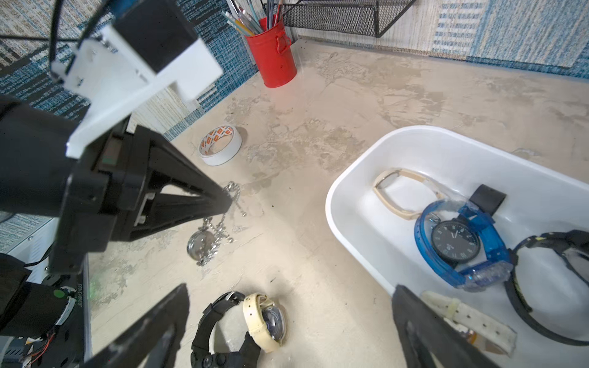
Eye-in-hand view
From the camera's perspective, should a hand pushing the white tape roll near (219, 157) sideways away from the gripper start on its right or left side?
1: left
2: right
Answer:
2
In the camera image, if the gripper moves a little to the right, is it moving toward or away from the white tape roll?
1: toward
2: away from
Answer:
2
If you covered the half of the photo that doesn't show the part of the white storage box near (461, 165), which half would stay visible, left or right?
1: left
2: right
Answer:
2
What sign is the white storage box near (461, 165)'s horizontal offset from centre if leftward counts as positive, negative or positive?
1: negative
2: positive
Answer:
1
